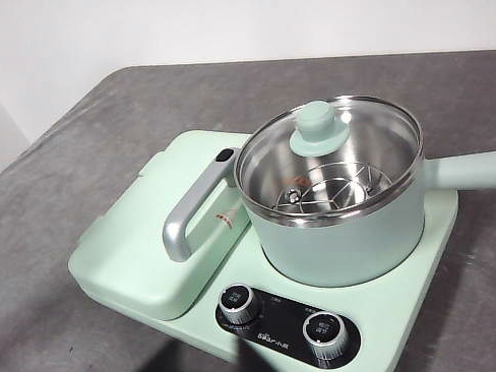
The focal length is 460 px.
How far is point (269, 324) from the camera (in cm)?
40.1
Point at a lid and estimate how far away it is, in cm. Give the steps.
Pixel: (326, 163)
Endpoints: (240, 188), (420, 133)
Apparent size = √((420 - 240)² + (188 - 133)²) = 188 px
Real size ≈ 15.0 cm
Distance from the camera = focal length × real size / apparent size = 460 × 15.0 / 188 = 36.7 cm
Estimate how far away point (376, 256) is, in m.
0.38
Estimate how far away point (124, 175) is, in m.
0.76
